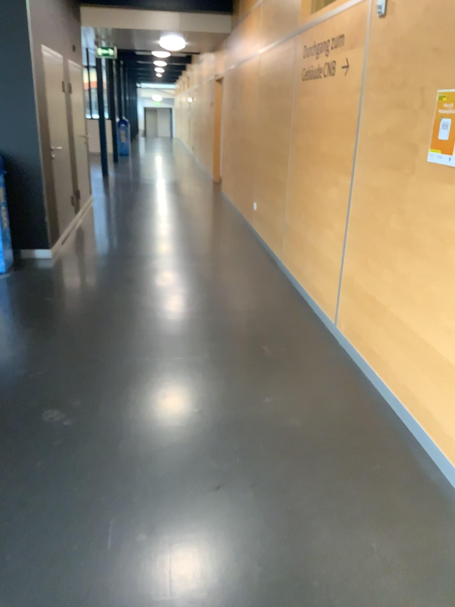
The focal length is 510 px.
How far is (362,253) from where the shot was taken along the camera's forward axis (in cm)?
297

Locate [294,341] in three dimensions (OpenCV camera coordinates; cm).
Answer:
(45, 30, 342)

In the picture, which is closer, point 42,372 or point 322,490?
point 322,490

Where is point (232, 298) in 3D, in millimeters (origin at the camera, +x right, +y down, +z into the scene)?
(46, 16, 4160)

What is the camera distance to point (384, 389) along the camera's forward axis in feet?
8.93

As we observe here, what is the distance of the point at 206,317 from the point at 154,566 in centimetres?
219

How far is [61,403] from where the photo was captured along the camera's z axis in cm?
261

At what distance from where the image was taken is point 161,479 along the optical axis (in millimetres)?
2094

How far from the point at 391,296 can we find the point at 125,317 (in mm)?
1913

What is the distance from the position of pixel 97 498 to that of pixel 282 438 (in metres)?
0.87

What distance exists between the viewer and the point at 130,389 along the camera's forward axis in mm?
2766

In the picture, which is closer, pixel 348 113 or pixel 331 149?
pixel 348 113

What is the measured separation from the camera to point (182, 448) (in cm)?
229

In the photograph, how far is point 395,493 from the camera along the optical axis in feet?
6.75

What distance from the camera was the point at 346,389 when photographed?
9.33 ft

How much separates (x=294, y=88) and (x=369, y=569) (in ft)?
14.0

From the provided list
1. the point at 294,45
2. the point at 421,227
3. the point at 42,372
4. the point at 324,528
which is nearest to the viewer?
the point at 324,528

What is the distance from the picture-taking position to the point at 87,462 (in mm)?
2180

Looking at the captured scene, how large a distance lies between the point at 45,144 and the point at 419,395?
12.9 feet

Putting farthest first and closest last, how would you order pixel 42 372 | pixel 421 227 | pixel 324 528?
pixel 42 372
pixel 421 227
pixel 324 528

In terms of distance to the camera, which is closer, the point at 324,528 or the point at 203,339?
the point at 324,528

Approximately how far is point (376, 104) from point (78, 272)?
300cm

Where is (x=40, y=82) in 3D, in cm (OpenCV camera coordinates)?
(-165, -190, 452)
